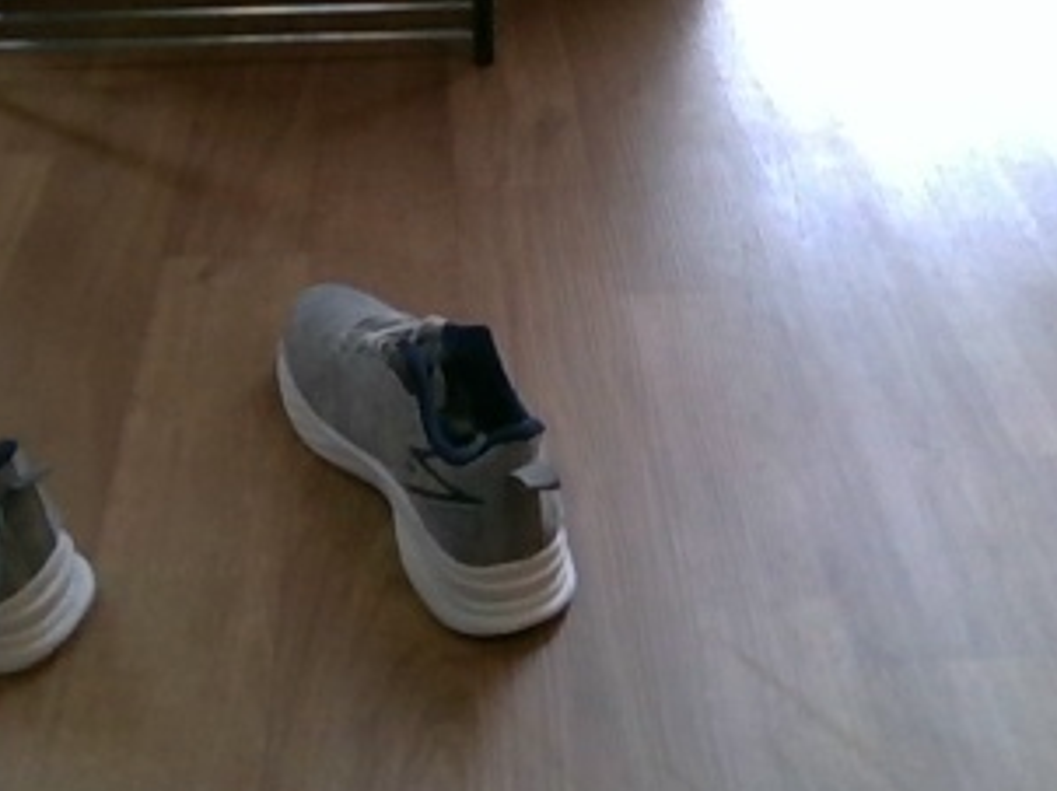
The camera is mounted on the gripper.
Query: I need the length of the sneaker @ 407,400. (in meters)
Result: 0.224m
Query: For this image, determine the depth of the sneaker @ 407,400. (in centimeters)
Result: 70.1cm
